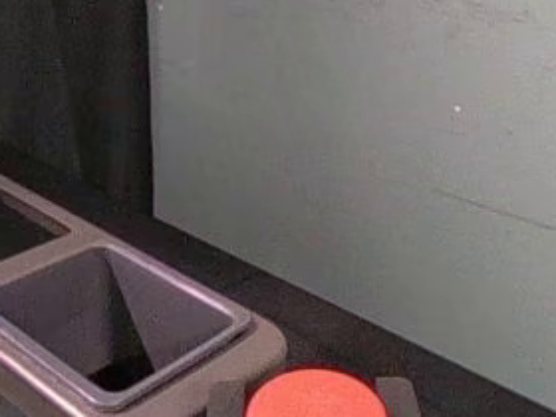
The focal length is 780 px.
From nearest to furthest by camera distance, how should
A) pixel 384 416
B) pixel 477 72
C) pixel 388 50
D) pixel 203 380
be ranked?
pixel 384 416, pixel 203 380, pixel 477 72, pixel 388 50

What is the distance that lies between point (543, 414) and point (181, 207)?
682 mm

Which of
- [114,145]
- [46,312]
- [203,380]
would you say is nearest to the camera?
[203,380]

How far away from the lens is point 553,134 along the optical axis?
69.0cm

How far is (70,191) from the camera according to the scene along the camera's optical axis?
25.90 inches

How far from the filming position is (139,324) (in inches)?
9.63

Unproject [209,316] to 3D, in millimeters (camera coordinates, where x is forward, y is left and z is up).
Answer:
(221, 19, -30)

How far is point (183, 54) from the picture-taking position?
37.36 inches

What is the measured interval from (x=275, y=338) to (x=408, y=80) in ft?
1.926

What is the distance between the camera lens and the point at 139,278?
0.780 ft

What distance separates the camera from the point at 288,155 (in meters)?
0.897

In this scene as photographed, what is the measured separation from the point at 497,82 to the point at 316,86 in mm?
206

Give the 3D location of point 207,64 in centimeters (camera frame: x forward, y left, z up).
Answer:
(92.9, 8.5, 17.4)

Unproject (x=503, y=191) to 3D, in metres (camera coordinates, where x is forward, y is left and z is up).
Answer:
(0.740, -0.211, 0.017)

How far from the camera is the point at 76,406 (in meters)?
0.184

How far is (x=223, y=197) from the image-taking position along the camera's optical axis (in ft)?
3.250

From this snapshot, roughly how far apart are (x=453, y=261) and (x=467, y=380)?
14.01 inches

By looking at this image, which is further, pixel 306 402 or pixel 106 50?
pixel 106 50

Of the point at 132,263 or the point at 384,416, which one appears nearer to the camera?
the point at 384,416

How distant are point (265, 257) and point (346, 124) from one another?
0.229 m

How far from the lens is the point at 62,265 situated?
0.237 metres

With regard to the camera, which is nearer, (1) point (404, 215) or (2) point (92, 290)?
(2) point (92, 290)

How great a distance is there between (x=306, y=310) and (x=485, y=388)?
116 millimetres
